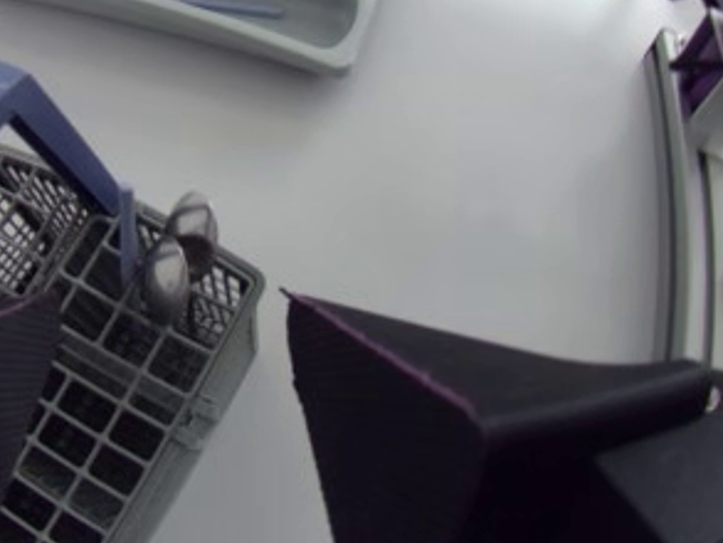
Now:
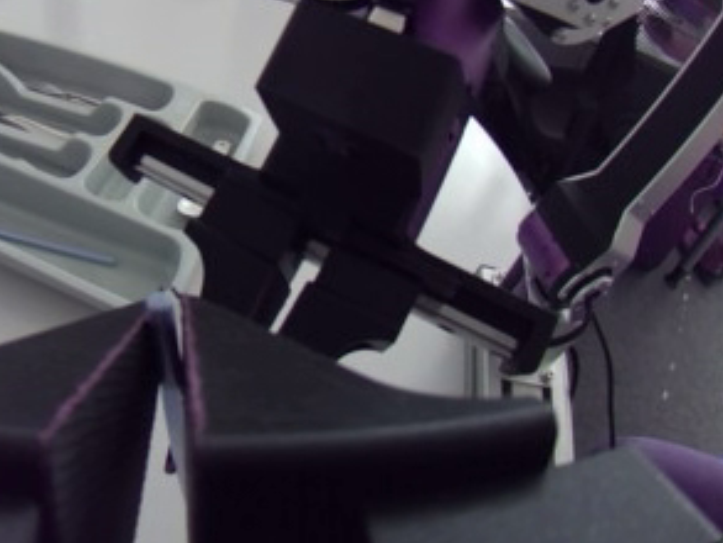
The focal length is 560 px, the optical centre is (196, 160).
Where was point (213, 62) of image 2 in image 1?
out of view
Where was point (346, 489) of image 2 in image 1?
on the gripper
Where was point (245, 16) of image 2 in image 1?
out of view
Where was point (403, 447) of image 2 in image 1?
on the gripper
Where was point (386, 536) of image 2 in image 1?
on the gripper
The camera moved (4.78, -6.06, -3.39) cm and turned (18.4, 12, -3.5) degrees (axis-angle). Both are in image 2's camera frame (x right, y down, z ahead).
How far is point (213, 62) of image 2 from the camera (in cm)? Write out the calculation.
Match in image 1: out of view, so can't triangulate
Depth ≈ 73.9 cm
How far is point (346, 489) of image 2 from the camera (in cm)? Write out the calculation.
Match in image 1: it moves with the camera, so can't triangulate
Depth ≈ 3.8 cm
